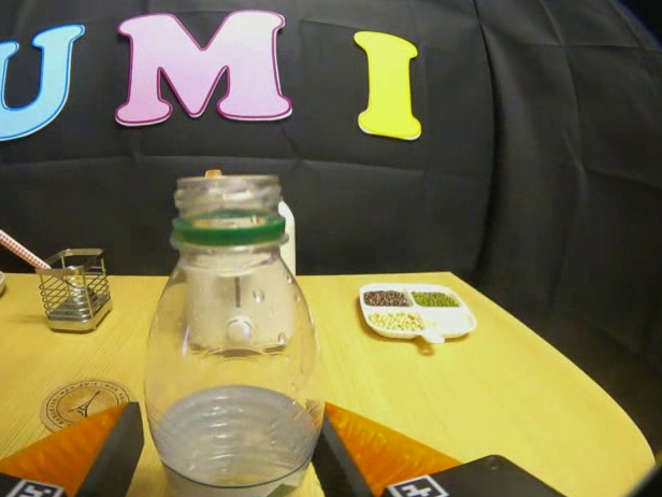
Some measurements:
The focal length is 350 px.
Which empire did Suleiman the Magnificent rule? The Ottoman Empire
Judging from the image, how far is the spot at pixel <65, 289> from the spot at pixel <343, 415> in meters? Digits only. 0.410
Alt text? A gripper holds an open clear plastic bottle over a wooden table, with colorful letters on a black cloth behind.
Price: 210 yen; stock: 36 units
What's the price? The price is 210 yen.
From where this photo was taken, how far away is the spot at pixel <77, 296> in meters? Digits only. 0.348
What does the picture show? A robot-style gripper is around a clear bottle with some liquid in it, with a metal basket and a divided dish of beans or grains on the table beyond.
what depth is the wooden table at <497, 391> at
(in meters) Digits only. 0.299
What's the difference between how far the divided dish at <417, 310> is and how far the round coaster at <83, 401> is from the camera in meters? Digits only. 0.250
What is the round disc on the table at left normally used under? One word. Drinks
